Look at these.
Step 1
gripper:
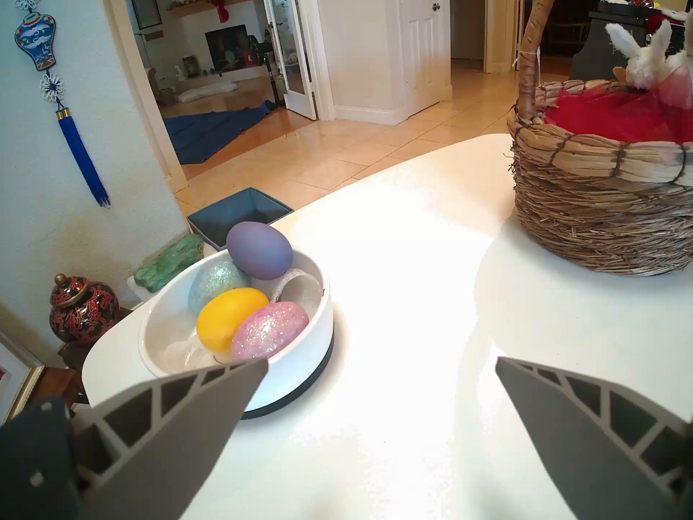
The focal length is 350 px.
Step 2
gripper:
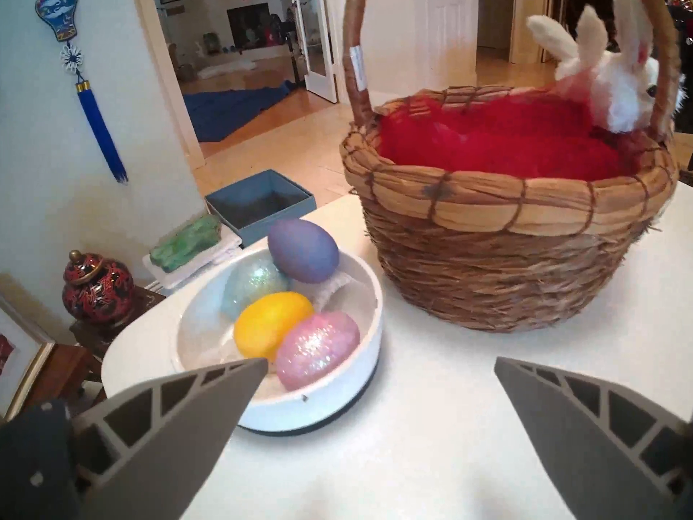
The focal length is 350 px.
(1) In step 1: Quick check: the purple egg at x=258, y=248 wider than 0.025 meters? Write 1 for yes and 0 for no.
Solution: 1
